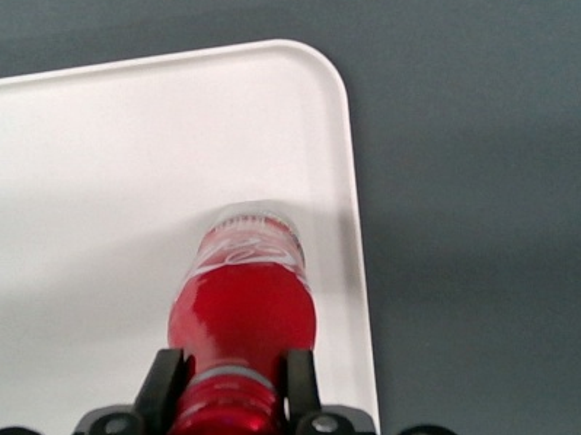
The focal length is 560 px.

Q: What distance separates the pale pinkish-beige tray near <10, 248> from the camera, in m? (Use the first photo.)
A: Close to 0.314 m.
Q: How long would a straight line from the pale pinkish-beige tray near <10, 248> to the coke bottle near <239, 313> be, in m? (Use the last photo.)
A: The distance is about 0.207 m.
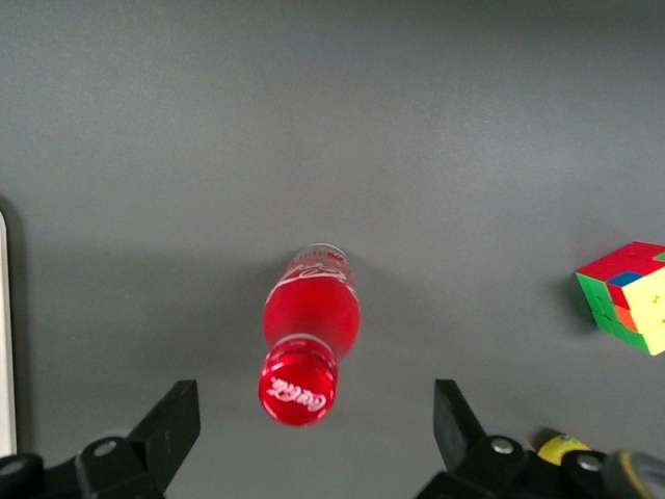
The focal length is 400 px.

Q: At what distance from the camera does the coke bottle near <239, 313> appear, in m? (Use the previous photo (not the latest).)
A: That's 0.166 m.
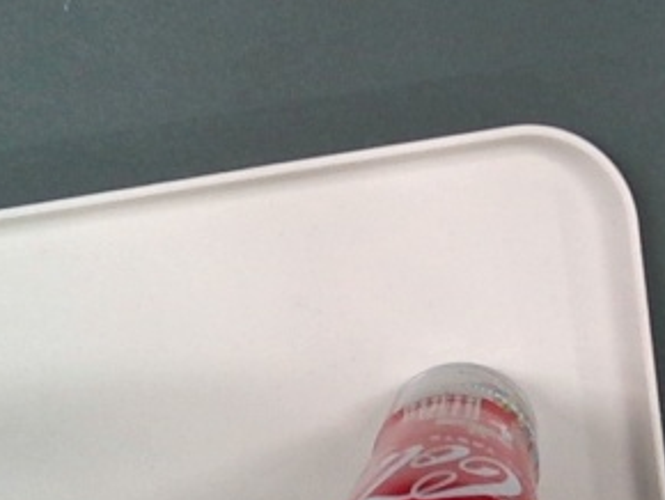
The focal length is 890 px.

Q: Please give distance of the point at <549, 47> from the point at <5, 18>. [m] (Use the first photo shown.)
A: Around 0.284 m, point to point.
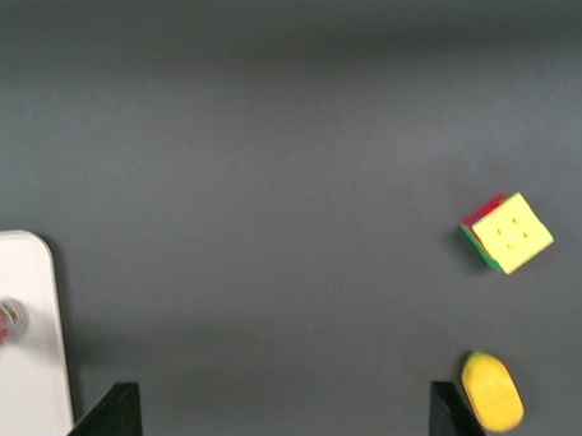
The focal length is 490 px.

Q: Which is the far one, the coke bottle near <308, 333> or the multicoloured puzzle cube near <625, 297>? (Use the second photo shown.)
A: That's the multicoloured puzzle cube.
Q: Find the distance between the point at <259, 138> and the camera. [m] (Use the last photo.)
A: The camera is 0.537 m from the point at <259, 138>.
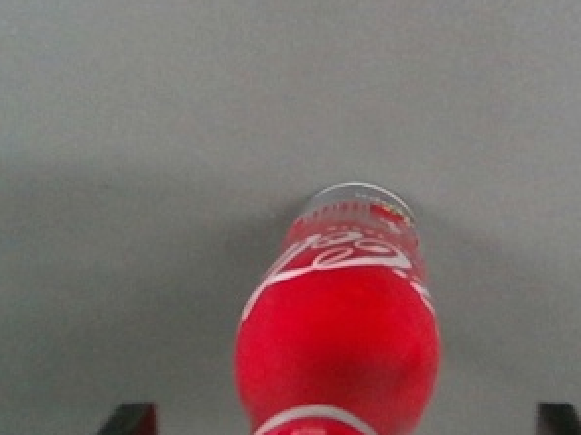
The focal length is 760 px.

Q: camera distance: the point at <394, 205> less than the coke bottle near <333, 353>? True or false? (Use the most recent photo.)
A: False
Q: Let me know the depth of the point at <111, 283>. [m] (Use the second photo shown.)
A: Around 0.318 m.
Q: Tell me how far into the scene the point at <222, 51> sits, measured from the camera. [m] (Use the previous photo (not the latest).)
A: 0.536 m from the camera.
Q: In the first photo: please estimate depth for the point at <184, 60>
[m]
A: 0.287 m.
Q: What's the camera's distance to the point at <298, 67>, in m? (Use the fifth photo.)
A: Close to 0.289 m.
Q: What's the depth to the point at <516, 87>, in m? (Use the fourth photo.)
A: Its depth is about 0.510 m.
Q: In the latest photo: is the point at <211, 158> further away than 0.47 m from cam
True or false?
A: False
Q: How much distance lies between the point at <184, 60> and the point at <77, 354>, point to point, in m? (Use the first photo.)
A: It comes to 0.185 m.
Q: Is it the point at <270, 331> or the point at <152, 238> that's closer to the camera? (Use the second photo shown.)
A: Pretty sure it's the point at <270, 331>.
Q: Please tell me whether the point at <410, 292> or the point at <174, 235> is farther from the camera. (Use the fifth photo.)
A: The point at <174, 235> sits farther back.
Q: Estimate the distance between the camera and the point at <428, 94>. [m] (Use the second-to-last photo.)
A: About 0.519 m from the camera.
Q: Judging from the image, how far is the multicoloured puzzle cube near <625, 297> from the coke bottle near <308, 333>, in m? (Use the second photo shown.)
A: Estimated: 0.245 m.
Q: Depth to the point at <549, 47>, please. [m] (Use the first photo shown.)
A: It's about 0.293 m away.
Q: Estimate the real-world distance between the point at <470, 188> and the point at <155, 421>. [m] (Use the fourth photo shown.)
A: My estimate is 0.439 m.
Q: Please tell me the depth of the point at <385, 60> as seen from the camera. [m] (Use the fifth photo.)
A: Its depth is about 0.285 m.
